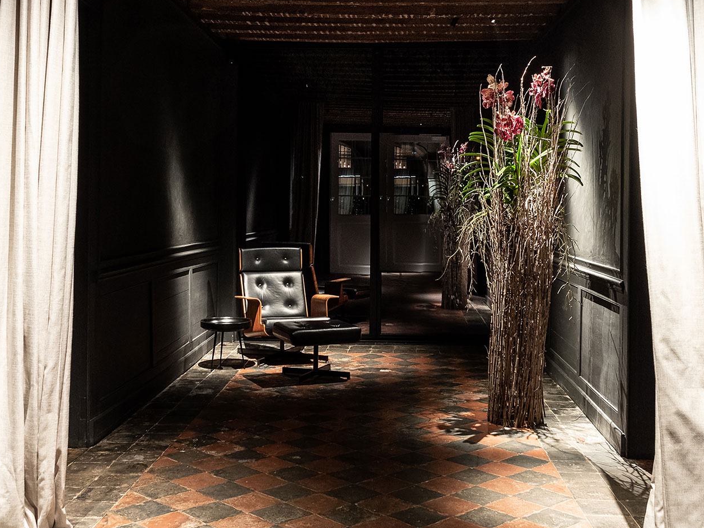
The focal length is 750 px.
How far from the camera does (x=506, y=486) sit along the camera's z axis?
12.7 feet

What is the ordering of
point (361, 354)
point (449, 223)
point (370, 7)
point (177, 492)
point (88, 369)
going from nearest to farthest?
point (177, 492) → point (88, 369) → point (370, 7) → point (361, 354) → point (449, 223)

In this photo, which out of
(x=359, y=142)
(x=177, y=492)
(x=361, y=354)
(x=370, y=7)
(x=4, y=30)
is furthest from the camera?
(x=359, y=142)

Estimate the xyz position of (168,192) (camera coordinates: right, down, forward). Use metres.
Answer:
(-1.47, -0.58, 5.99)

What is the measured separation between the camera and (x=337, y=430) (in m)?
4.79

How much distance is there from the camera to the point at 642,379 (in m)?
4.32

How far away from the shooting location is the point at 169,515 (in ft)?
11.3

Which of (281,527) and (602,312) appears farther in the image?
(602,312)

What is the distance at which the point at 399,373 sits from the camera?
6.49 meters

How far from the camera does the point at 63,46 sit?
3007 mm

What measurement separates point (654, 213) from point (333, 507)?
195 centimetres

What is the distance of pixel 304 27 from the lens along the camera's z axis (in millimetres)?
6997

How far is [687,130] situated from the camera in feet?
8.83

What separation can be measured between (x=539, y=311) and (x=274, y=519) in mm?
2121

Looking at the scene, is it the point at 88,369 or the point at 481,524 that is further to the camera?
the point at 88,369

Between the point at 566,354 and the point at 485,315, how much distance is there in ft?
11.5

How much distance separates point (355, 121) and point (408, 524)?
10060mm

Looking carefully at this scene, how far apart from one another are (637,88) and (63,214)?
233 centimetres

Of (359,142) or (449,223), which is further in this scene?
(359,142)

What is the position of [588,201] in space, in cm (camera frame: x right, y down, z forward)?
(170, -46, 537)

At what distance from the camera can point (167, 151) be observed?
5969 millimetres

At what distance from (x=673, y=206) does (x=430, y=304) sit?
305 inches

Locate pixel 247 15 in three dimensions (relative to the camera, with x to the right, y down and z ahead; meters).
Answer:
(-0.93, -2.20, 6.50)
